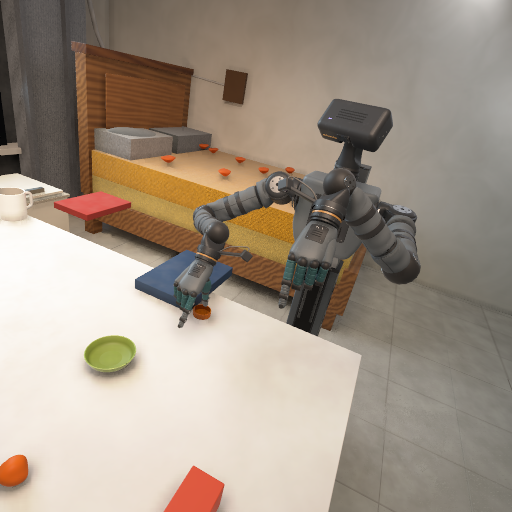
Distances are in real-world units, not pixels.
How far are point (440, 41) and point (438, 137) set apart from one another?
708 millimetres

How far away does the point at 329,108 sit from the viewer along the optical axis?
937mm

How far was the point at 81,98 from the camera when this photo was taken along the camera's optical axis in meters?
2.503

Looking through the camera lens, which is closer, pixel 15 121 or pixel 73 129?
pixel 15 121

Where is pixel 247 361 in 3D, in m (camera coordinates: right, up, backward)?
(-0.022, -0.270, -0.865)

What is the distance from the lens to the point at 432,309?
2899 mm

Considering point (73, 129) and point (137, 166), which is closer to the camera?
point (137, 166)

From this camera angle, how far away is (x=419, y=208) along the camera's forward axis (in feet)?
10.076

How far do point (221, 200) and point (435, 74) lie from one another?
8.365 feet

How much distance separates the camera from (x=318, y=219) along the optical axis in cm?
62.3

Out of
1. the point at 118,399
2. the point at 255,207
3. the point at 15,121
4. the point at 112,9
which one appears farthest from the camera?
the point at 112,9

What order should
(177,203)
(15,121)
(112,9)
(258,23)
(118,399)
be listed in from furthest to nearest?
(112,9)
(258,23)
(15,121)
(177,203)
(118,399)

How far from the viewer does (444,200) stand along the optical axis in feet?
9.744

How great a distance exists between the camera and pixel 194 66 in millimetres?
3447

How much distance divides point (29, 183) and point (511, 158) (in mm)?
3643

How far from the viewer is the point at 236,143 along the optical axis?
355.2cm

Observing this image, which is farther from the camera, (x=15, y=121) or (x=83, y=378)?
(x=15, y=121)

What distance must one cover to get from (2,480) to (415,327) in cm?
264.1

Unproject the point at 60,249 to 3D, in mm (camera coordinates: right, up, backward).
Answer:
(-680, 23, -1174)

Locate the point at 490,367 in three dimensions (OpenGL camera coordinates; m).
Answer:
(1.612, -0.767, -2.322)

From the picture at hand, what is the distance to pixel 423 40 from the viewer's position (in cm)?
264.8

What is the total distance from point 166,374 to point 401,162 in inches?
114.13

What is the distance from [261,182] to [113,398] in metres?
0.721
